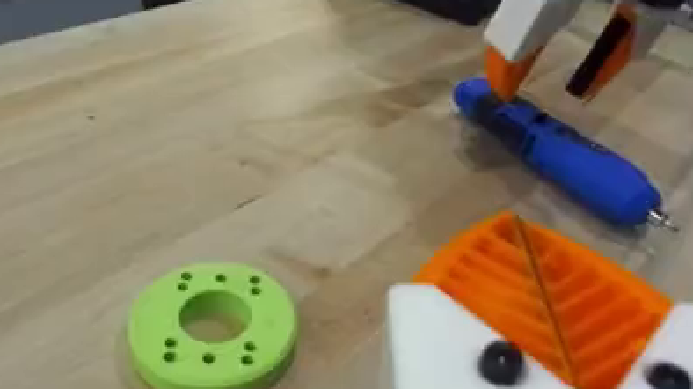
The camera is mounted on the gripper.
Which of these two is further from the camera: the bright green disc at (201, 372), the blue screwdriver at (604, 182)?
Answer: the blue screwdriver
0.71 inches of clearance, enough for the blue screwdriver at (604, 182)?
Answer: no
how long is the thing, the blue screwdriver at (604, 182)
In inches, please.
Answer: 8.7 inches
